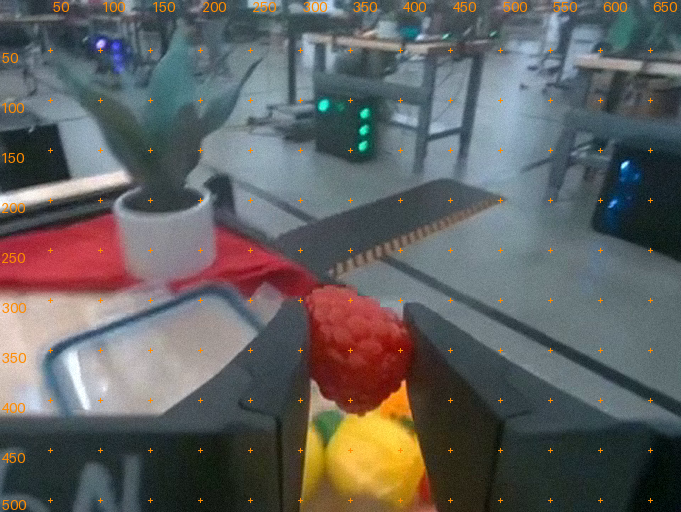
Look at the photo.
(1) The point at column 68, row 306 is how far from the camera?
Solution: 43 cm
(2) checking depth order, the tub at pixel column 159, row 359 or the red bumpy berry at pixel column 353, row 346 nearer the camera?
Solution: The red bumpy berry
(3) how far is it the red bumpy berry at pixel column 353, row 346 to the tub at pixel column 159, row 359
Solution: 32 cm
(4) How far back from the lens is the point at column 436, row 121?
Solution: 358 cm
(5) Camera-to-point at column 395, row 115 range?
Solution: 356 cm
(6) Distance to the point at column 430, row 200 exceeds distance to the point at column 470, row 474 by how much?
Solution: 285 cm
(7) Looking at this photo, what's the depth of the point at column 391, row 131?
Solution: 370 cm
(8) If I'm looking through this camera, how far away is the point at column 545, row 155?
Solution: 380 cm
